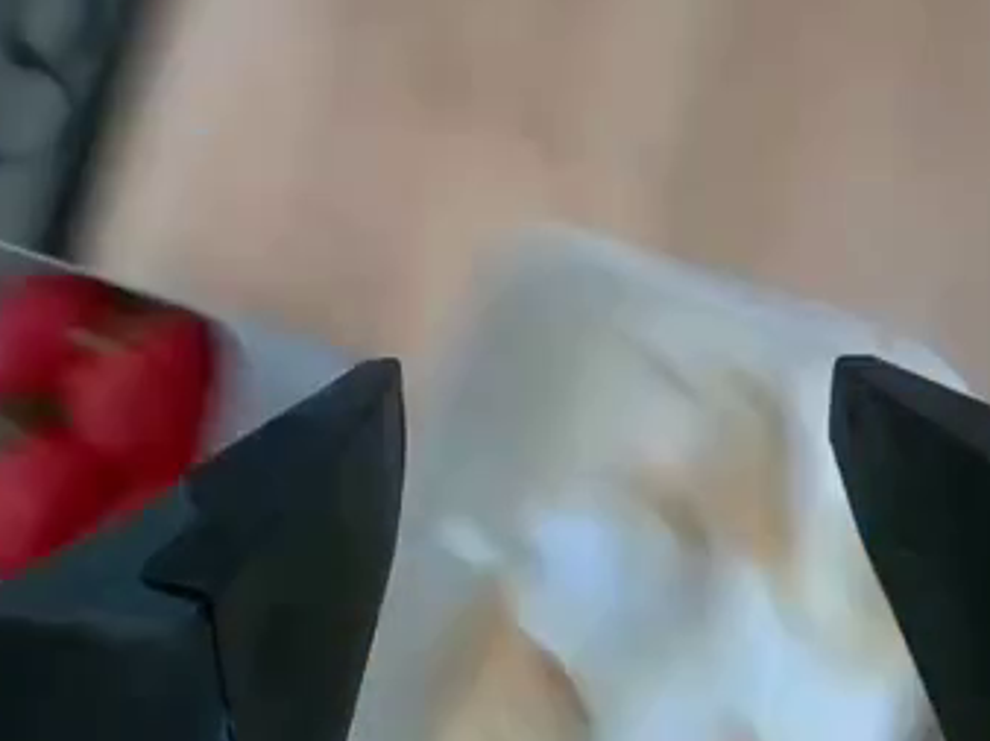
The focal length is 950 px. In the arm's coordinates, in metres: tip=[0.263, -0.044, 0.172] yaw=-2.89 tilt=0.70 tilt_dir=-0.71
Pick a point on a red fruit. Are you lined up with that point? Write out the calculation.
Red fruit: pixel (27, 347)
Spot straight below the gripper: (850, 436)
Gap right in the image ≈ -0.308 m
Gap up in the image ≈ 0.038 m
Image right, in the arm's axes = (cos(yaw), sin(yaw)) = (cos(-2.89), sin(-2.89)) = (-0.969, -0.249)
Image up, in the arm's axes = (-sin(yaw), cos(yaw)) = (0.249, -0.969)
Move = gap right × image right + gap up × image up = -0.308 × (-0.969, -0.249) + 0.038 × (0.249, -0.969) = (0.308, 0.040) m
Target = tip + move = (0.263, -0.044) + (0.308, 0.040) = (0.571, -0.004) m
Length of the move = √(0.308² + 0.040²) = 0.311 m
Lined up (within 0.02 m)? 0.311 ≥ 0.02, so no
